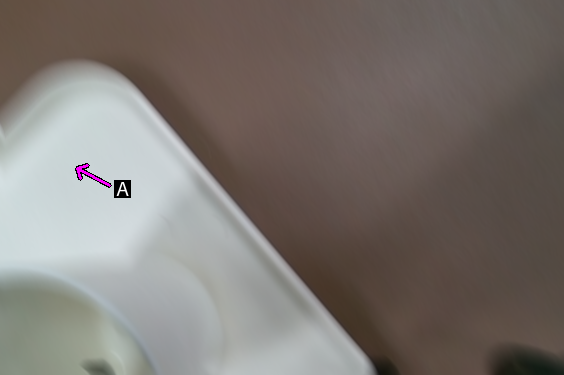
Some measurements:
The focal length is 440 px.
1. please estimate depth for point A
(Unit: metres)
0.192
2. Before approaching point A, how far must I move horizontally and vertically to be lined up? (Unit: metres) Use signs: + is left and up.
[+0.075, +0.076]
